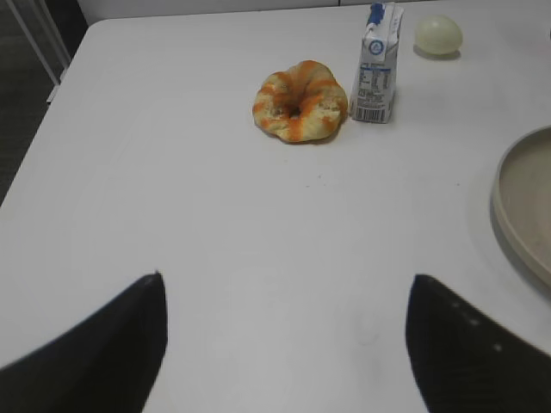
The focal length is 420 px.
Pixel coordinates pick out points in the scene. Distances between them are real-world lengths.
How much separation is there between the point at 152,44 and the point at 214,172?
262 mm

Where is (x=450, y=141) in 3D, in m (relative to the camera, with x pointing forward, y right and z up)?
(0.453, 0.186, 0.054)

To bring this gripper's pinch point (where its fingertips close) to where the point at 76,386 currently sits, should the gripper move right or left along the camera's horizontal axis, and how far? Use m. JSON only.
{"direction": "left", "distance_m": 0.036}

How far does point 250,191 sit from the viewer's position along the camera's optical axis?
41.6cm

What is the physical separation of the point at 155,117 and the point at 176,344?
26.9 cm

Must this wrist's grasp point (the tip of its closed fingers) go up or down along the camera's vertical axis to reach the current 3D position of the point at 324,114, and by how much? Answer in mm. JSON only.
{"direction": "up", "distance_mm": 113}

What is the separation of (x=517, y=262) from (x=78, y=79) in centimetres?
52.7

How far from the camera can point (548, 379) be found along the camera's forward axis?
0.230 feet

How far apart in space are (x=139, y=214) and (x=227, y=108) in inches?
6.66

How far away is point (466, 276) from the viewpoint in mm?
352

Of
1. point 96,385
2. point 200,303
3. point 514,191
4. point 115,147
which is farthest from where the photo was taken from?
point 115,147

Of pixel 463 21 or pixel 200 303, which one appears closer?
pixel 200 303

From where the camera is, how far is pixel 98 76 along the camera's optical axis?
1.780ft

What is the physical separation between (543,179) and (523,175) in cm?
2.1

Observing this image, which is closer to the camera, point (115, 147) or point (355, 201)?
point (355, 201)

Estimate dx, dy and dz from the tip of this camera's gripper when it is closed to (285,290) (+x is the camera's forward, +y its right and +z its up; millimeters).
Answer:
(227, 6, -49)

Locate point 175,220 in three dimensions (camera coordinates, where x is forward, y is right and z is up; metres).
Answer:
(0.395, -0.094, -0.026)

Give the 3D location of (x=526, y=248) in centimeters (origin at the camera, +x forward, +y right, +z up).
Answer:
(32.2, 18.9, -4.2)

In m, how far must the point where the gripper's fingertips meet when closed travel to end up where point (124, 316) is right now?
0.04

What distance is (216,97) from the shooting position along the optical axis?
50.9 centimetres

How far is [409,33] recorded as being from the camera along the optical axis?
0.59m

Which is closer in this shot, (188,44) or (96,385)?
(96,385)

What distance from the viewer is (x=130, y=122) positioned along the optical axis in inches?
19.07

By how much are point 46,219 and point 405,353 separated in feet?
1.10

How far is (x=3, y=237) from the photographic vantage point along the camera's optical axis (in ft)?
1.27

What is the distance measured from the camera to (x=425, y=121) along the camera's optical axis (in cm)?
47.3

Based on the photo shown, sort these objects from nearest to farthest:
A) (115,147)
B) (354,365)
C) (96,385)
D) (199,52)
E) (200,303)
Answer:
1. (96,385)
2. (354,365)
3. (200,303)
4. (115,147)
5. (199,52)
